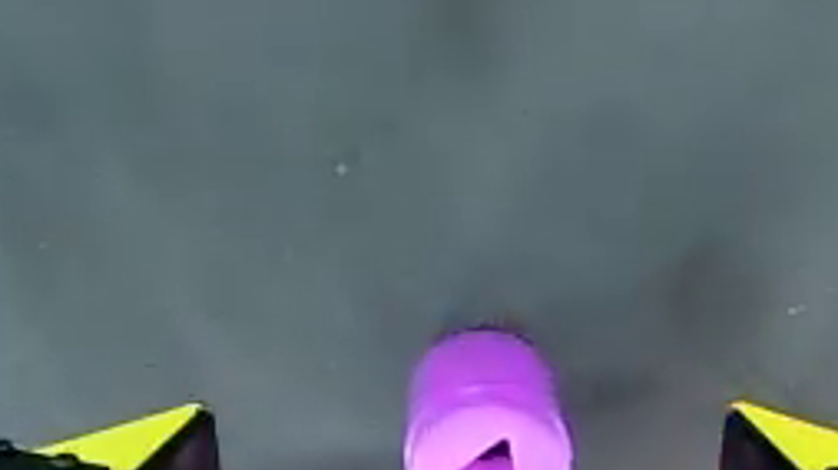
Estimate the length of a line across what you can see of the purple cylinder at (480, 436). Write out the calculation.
Real size ≈ 2.8 cm
Opposite edges: (409, 436), (568, 436)
Size in the image = 568 - 409 = 159 px
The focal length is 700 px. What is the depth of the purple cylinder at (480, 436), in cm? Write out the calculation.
Depth = focal length × real size / size in the image = 700 × 2.8 / 159 = 12.3 cm
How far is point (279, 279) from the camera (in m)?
0.17
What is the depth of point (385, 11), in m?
0.17
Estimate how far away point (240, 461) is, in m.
0.17
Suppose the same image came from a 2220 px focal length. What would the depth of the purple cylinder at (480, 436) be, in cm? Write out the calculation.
Depth = focal length × real size / size in the image = 2220 × 2.8 / 159 = 39.1 cm
